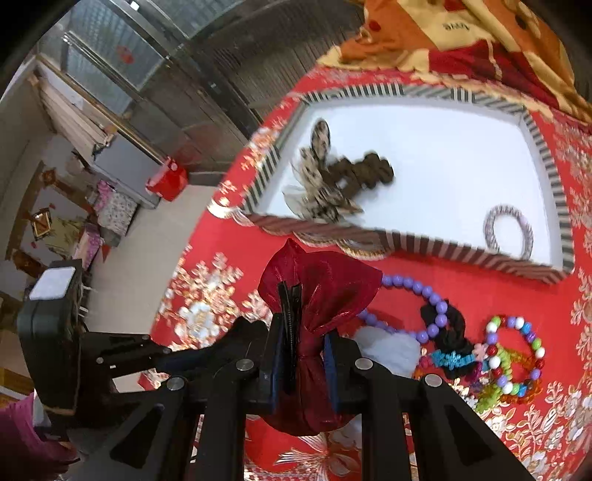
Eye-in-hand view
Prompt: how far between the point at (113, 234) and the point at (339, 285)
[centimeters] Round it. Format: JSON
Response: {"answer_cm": 364}

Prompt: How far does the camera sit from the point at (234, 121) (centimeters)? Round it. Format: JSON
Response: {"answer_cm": 101}

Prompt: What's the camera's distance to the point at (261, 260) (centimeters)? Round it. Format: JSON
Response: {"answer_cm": 25}

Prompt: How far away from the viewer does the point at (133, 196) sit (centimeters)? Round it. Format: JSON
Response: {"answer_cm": 212}

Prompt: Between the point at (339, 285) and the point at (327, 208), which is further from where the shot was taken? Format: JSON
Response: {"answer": "point at (327, 208)"}

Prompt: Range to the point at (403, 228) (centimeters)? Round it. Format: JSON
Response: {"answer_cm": 19}

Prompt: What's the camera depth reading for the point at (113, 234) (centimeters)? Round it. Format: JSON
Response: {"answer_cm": 249}

